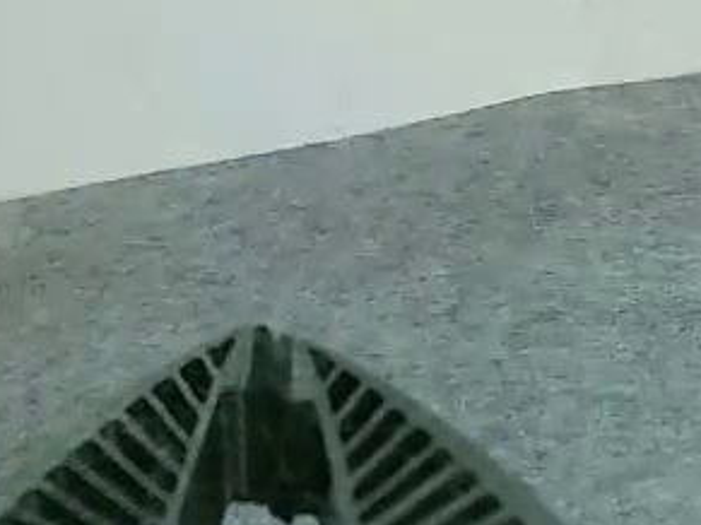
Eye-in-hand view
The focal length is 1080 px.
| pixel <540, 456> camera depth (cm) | 30.9 |
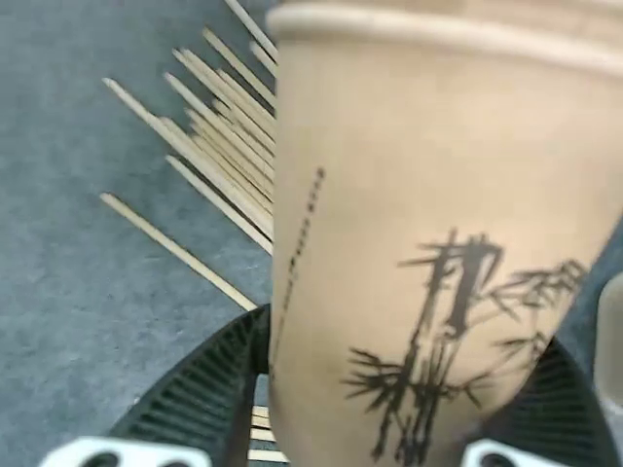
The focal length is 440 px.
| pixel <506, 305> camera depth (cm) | 7.1 |
